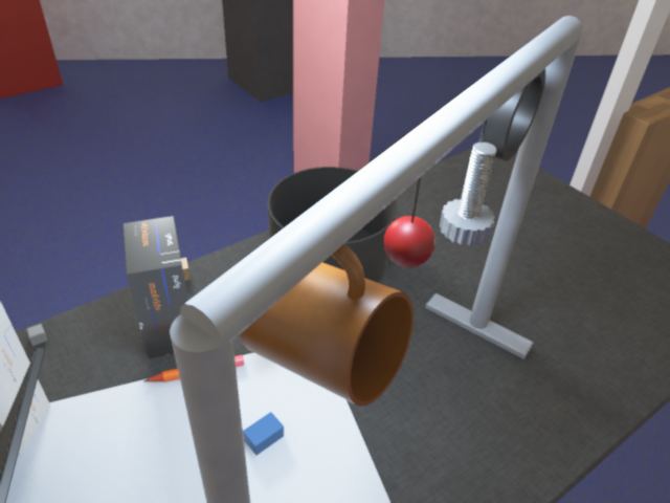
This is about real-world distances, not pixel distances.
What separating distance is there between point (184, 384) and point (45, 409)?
0.548m

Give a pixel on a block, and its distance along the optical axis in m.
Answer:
(264, 433), 0.694 m

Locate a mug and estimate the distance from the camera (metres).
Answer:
(334,328), 0.334 metres

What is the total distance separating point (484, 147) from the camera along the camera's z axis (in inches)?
19.21

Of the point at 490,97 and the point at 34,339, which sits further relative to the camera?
the point at 34,339

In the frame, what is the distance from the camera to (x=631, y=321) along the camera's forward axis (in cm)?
89.3

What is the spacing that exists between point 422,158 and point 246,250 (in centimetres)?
64.3

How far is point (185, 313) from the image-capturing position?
0.874 feet

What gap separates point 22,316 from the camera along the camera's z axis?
201.8cm

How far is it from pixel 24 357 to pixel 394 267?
550 mm

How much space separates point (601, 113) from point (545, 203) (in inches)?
23.47

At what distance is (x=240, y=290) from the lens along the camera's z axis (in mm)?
267

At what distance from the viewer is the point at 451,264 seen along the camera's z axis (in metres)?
0.973

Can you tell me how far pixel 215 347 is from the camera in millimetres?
257

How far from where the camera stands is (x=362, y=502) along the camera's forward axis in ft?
2.160

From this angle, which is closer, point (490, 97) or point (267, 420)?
point (490, 97)

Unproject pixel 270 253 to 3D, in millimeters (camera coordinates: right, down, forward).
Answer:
(-32, 1, 286)

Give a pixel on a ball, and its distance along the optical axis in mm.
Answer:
(409,241), 432 mm

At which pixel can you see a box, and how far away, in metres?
(155,280), 0.711 metres

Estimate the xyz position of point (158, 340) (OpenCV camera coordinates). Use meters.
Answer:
(-0.237, 0.119, 0.779)

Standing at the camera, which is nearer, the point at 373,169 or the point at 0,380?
the point at 373,169
